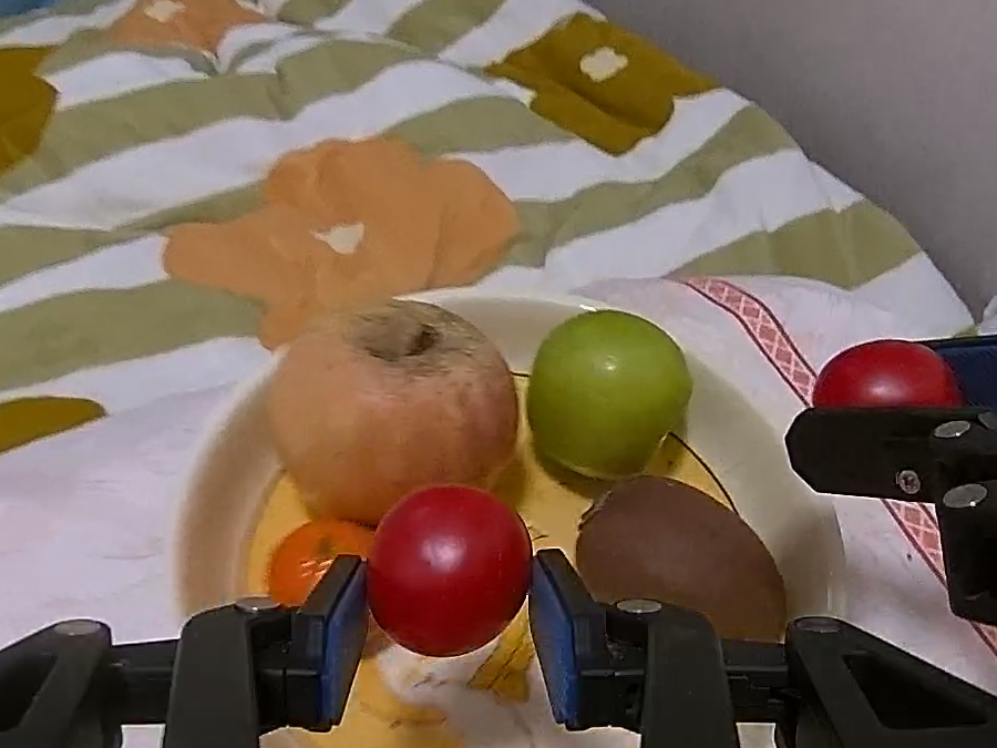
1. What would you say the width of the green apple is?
Approximately 50 millimeters
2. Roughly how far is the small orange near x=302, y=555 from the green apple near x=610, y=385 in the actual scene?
Approximately 104 millimeters
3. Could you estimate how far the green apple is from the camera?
Approximately 249 millimeters
